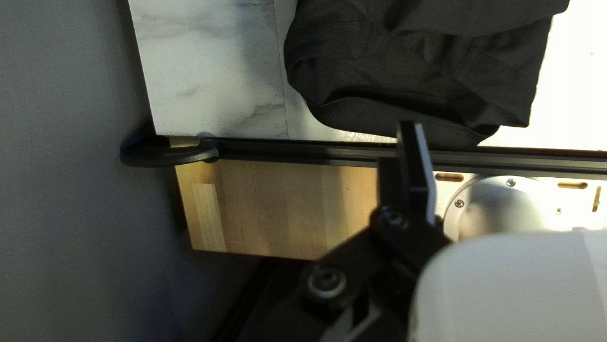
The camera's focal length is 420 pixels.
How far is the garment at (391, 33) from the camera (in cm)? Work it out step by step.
Real size: about 21.4 cm
Opposite edges: (288, 33), (547, 33)
Apparent size = 547 - 288 = 259 px
Distance = focal length * real size / apparent size = 420 * 21.4 / 259 = 34.7 cm
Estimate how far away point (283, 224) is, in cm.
50.9
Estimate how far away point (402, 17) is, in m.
0.347
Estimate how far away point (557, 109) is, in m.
0.393
